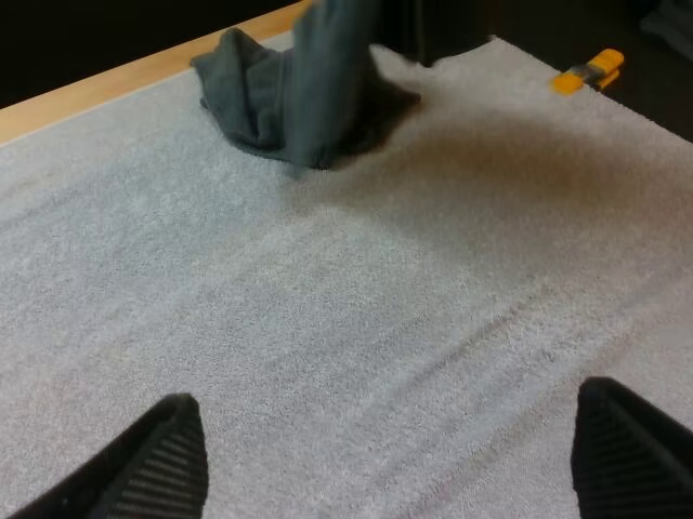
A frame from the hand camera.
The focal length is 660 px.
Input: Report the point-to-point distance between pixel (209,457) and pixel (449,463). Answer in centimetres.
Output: Roughly 15.2 centimeters.
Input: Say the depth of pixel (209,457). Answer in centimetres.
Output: Roughly 41.7 centimeters.
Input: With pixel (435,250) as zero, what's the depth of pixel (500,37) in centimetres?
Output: Roughly 22.2 centimeters.
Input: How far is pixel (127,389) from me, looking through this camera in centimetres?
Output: Roughly 44.5 centimeters.
